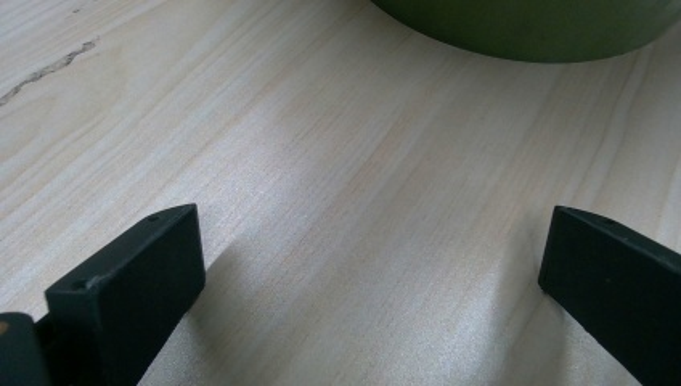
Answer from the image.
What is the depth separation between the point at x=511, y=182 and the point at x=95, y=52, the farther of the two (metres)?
0.025 meters
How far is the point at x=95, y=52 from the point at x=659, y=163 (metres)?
0.209 meters
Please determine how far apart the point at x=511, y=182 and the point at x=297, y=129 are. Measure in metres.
0.073 meters
